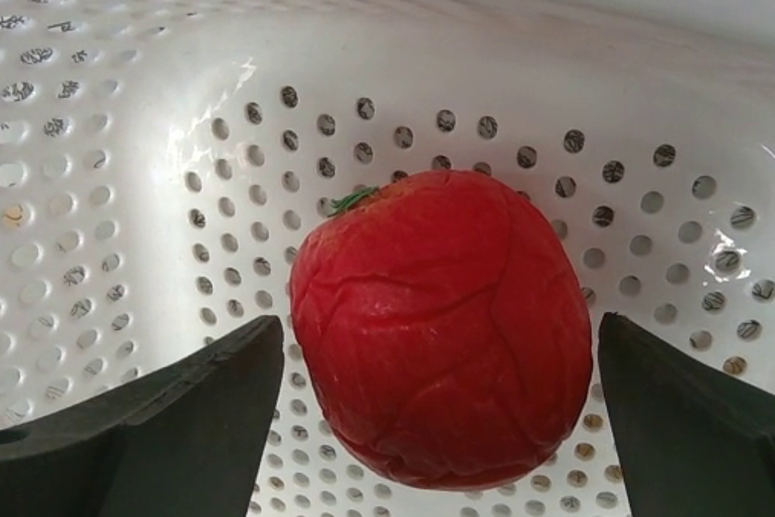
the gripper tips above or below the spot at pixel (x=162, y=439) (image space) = above
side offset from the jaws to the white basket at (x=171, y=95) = left: 7 centimeters
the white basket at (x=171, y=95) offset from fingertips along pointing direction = 6 centimeters
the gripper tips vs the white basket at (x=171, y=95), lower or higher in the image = lower
